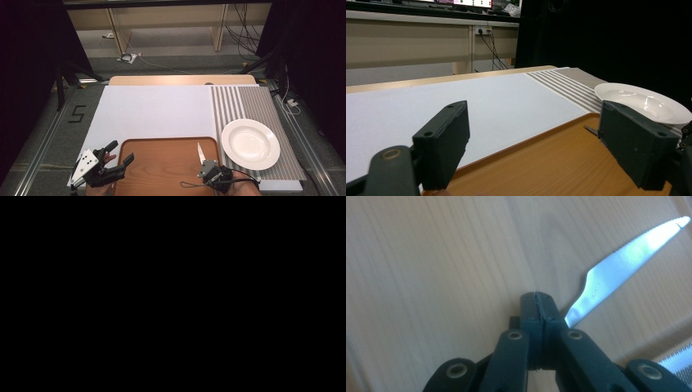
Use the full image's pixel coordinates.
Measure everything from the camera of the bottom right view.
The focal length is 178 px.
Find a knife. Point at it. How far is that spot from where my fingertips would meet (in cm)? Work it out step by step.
Where the fingertips would meet: pixel (532, 304), depth: about 11.2 cm
Knife: pixel (627, 257), depth: about 13.0 cm
Forward = object depth - fingertip depth = 13.0 - 11.2 = 1.8 cm
Right of the fingertips: about 7.2 cm
Down from the fingertips: about -3.3 cm
Distance = sqrt(forward^2 + right^2 + down^2) = sqrt(1.8^2 + 7.2^2 + (-3.3)^2) = 8.1 cm
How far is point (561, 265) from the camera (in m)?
0.122
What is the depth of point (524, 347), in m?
0.063
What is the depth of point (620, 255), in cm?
13.0
